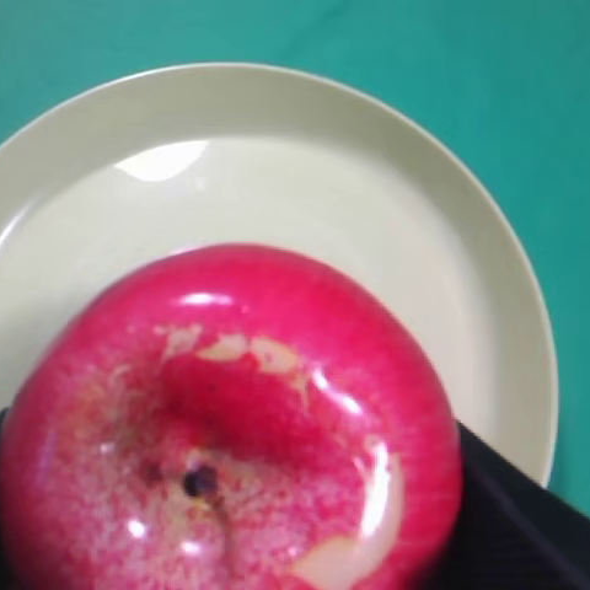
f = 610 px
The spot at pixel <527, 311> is 1.8 centimetres above the work surface.
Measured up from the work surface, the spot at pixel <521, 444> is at 1.6 centimetres.
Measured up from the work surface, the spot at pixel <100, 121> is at 1.7 centimetres.
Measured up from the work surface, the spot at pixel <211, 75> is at 2.0 centimetres.
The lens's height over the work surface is 18.8 centimetres.
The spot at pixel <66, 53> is 0.0 centimetres above the work surface.
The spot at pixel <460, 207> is 1.5 centimetres above the work surface.
